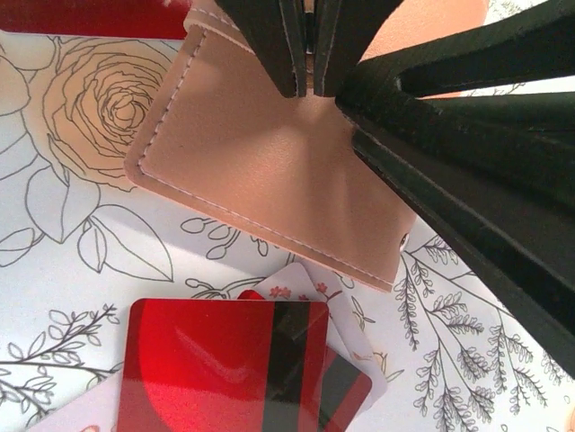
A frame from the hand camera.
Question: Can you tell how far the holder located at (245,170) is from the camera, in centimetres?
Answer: 9.6cm

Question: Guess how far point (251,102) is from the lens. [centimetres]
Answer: 9.6cm

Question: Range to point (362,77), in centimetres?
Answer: 9.0cm

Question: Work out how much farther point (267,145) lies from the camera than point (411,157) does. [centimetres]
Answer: 2.4cm

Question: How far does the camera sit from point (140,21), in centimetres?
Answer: 10.0cm

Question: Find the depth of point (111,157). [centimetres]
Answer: 9.9cm

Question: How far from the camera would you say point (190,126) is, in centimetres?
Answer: 9.2cm

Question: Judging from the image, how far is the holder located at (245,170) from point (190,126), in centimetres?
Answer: 1.6cm

